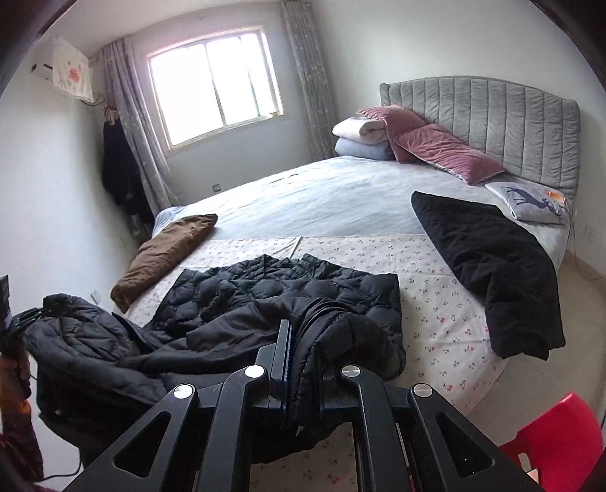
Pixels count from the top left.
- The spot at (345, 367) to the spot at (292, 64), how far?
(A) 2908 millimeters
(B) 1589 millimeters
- A
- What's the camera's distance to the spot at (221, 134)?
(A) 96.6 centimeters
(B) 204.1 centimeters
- B
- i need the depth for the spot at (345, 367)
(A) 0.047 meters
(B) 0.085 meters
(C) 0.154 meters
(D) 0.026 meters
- B
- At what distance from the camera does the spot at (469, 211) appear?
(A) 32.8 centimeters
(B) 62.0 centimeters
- B
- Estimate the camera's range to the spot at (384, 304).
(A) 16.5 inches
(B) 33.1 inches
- A
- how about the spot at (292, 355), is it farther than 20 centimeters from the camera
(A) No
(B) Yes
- A
